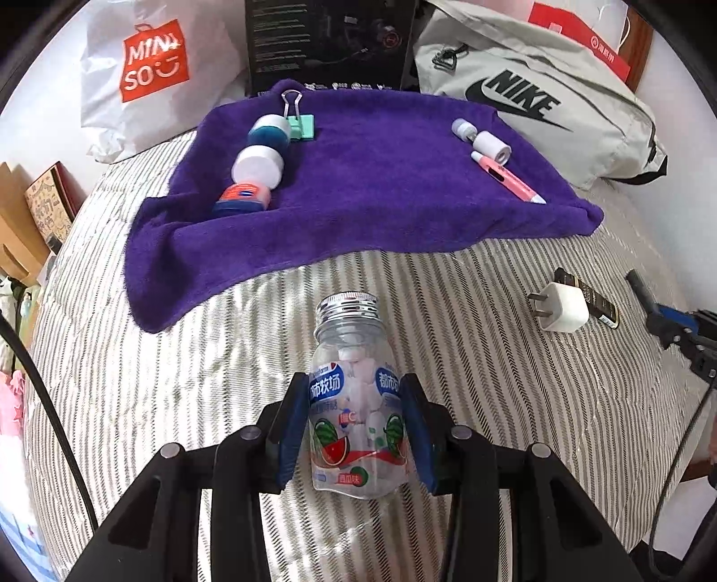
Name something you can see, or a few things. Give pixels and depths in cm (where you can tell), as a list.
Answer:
- pink pen (509,177): 20.7 cm
- white charger (563,309): 13.5 cm
- striped bed cover (448,358): 14.2 cm
- white cap (491,146): 21.4 cm
- purple towel (368,188): 19.3 cm
- clear candy bottle (354,403)

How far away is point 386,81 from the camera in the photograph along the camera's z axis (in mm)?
285

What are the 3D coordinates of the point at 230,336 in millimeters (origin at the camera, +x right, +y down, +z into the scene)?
(-68, 14, 140)

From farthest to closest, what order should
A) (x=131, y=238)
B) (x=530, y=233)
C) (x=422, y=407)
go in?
(x=530, y=233)
(x=131, y=238)
(x=422, y=407)

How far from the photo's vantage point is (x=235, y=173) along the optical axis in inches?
6.47

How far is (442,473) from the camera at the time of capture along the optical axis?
65 mm

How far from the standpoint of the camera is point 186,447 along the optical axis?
0.362 feet

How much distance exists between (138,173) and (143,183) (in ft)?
0.119

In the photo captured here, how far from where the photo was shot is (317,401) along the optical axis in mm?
97

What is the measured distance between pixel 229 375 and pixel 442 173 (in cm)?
22.6

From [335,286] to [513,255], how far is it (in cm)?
13.6

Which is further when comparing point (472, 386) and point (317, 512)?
point (472, 386)

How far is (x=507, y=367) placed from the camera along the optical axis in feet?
0.464

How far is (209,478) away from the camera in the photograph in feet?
0.209

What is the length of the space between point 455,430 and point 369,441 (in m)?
0.028

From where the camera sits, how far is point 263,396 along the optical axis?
12.7 cm

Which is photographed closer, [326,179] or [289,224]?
[289,224]

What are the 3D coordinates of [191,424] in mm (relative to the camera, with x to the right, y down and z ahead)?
(-85, 59, 116)
